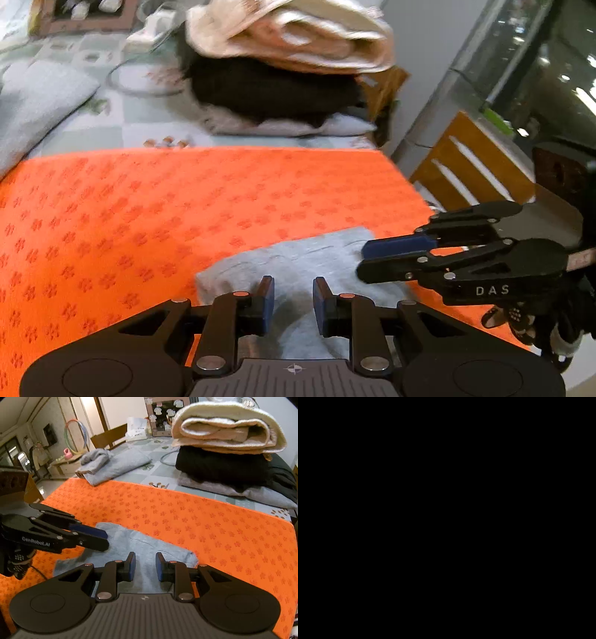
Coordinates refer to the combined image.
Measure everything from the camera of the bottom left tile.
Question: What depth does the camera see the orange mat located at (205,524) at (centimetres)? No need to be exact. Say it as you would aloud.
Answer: Twenty-three centimetres.

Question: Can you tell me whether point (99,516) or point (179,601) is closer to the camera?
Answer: Point (179,601).

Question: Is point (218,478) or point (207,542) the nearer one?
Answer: Point (207,542).

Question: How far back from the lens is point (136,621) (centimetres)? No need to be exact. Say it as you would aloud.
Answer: Four centimetres.

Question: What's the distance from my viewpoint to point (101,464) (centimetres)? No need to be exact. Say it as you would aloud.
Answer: Forty-two centimetres.

